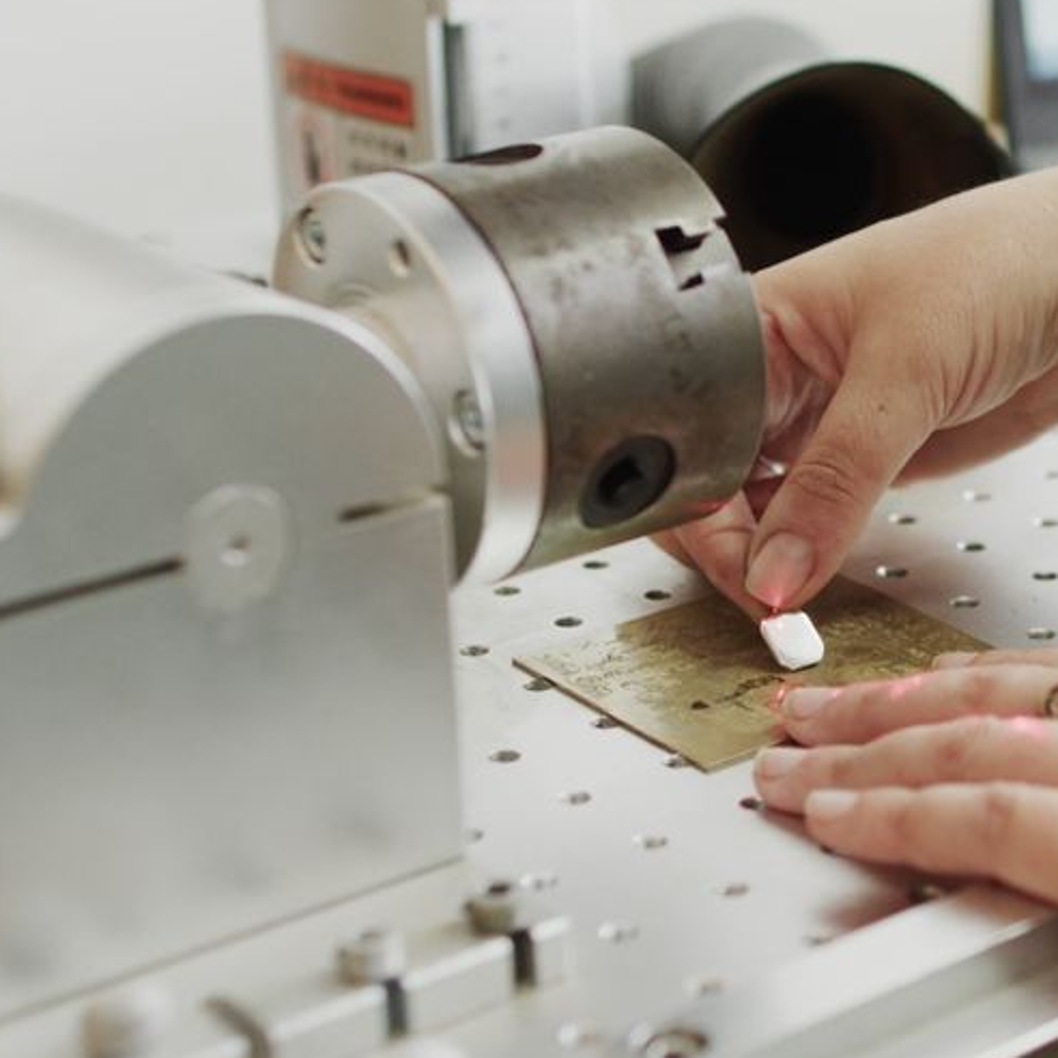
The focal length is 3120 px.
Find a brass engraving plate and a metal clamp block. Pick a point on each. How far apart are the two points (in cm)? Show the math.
Brass engraving plate: at (736, 667), depth ≈ 64.6 cm
Metal clamp block: at (310, 1026), depth ≈ 49.8 cm
Gap across the image ≈ 7.9 cm
Depth gap = 64.6 - 49.8 = 14.8 cm
Total distance = sqrt(gap across the image^2 + depth gap^2) = sqrt(7.9^2 + 14.8^2) = 16.8 cm
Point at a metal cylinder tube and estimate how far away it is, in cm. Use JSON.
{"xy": [553, 334], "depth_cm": 53.9}
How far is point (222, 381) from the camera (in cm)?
48.5
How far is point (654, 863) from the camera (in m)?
0.565
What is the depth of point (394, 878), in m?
0.536
